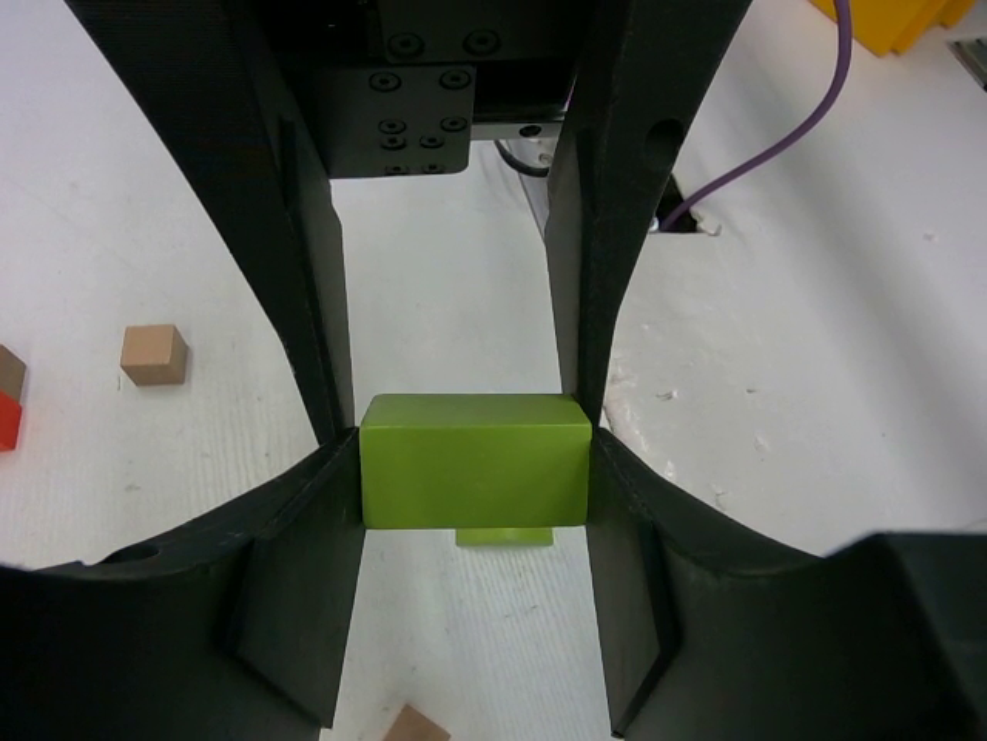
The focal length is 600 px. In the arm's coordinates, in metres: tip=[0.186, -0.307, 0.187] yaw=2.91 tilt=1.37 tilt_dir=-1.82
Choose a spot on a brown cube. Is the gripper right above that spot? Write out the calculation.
Brown cube: pixel (11, 366)
Spot straight below the gripper: (470, 474)
Error right in the image ≈ -0.244 m
Error up in the image ≈ 0.116 m
Image right, in the arm's axes = (cos(yaw), sin(yaw)) = (cos(2.91), sin(2.91)) = (-0.973, 0.230)
Image up, in the arm's axes = (-sin(yaw), cos(yaw)) = (-0.230, -0.973)
Move = error right × image right + error up × image up = -0.244 × (-0.973, 0.230) + 0.116 × (-0.230, -0.973) = (0.211, -0.169) m
Target = tip + move = (0.186, -0.307) + (0.211, -0.169) = (0.397, -0.476) m
Distance to move = √(0.211² + (-0.169)²) = 0.270 m
Lined up (within 0.02 m)? 0.270 ≥ 0.02, so no
